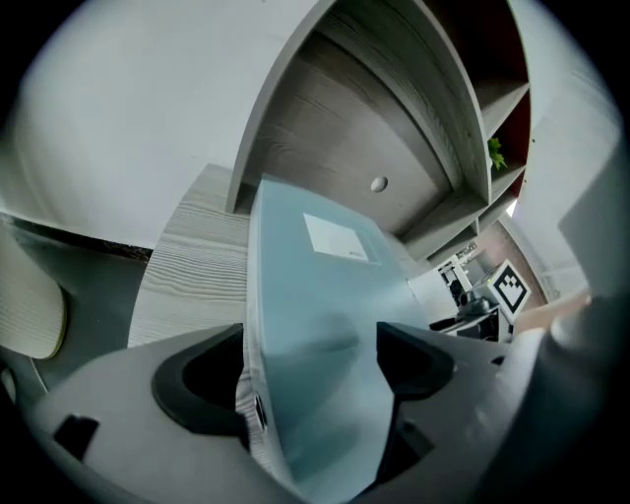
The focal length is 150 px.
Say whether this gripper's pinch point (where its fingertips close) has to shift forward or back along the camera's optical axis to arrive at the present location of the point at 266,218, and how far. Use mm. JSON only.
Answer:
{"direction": "forward", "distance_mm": 21}

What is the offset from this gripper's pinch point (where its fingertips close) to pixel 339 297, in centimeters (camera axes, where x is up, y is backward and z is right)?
(1.5, -1.4, 1.3)

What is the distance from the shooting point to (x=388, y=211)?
17.25 inches

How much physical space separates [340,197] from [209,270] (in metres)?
0.328

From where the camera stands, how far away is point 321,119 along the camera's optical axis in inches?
8.22

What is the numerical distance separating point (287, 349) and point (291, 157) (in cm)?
30.2

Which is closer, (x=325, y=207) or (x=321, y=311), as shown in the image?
(x=321, y=311)

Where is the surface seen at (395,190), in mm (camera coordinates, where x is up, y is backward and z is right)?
(177, -373, 228)

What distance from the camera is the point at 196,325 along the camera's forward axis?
96mm

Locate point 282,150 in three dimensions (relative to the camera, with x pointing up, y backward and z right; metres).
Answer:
(0.192, -0.241, -0.061)

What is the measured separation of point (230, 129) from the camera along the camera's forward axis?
0.195 m

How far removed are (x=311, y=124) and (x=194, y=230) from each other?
0.250 metres

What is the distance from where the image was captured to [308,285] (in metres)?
0.114

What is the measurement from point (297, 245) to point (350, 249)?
0.075 metres

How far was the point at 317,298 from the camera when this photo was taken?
11.1 centimetres

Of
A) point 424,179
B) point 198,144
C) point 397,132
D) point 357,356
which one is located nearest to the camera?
point 357,356

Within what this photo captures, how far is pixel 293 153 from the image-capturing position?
251 millimetres

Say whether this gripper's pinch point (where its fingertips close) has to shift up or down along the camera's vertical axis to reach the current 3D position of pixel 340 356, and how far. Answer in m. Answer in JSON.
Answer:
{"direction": "down", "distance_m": 0.020}

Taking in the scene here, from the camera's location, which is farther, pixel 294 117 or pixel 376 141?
pixel 376 141

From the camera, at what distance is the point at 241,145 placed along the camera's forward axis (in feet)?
0.389

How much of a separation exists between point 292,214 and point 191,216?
0.413 feet

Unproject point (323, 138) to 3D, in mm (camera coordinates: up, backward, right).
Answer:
(215, -238, 17)

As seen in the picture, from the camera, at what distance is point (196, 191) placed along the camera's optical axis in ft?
0.561

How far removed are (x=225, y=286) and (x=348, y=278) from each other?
0.396 ft

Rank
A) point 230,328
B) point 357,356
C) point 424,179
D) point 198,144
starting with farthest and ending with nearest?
point 424,179 → point 198,144 → point 357,356 → point 230,328

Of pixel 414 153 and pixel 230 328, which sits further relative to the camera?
pixel 414 153

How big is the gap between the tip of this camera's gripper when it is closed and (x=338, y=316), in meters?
0.011
